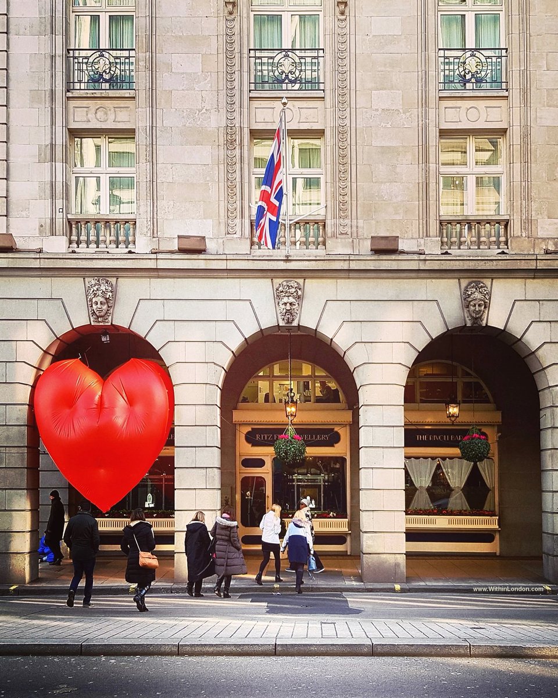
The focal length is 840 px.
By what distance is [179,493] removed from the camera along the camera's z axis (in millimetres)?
19516

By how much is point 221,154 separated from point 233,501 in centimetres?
991

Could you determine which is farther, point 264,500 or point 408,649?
point 264,500

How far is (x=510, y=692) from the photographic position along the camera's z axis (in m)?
10.0

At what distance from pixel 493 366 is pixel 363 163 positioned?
7573 mm

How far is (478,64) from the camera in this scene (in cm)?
2075

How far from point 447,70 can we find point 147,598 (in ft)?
46.7

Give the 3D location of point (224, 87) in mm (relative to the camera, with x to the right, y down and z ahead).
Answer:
(-1311, -6302, 20312)

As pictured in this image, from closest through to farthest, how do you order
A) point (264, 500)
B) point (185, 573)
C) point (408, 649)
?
point (408, 649), point (185, 573), point (264, 500)

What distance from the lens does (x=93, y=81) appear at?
2056 cm

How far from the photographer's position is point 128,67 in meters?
20.7

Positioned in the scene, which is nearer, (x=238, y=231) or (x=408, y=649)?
(x=408, y=649)

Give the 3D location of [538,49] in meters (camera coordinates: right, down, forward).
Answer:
(6.27, -7.24, 20.36)

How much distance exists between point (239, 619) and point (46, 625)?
10.5 ft

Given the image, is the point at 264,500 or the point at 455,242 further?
the point at 264,500

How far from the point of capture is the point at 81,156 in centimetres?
2091

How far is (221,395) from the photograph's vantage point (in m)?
24.2

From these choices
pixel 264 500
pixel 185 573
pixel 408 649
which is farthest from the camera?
pixel 264 500

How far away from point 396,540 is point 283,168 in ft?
29.0

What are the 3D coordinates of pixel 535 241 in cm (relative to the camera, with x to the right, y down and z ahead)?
(612, -257, 2008)

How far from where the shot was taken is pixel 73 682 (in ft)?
34.7

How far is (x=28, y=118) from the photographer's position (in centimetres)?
2019

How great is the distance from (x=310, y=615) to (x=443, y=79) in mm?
13171
